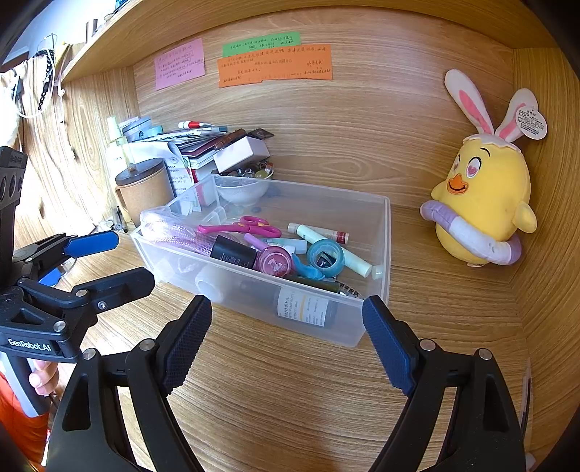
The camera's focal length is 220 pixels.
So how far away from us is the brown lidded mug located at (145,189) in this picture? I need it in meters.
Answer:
That's 0.282 m.
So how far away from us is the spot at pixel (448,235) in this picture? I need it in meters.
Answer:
That's 0.225 m.
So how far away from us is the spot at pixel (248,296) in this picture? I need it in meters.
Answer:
That's 0.183 m.
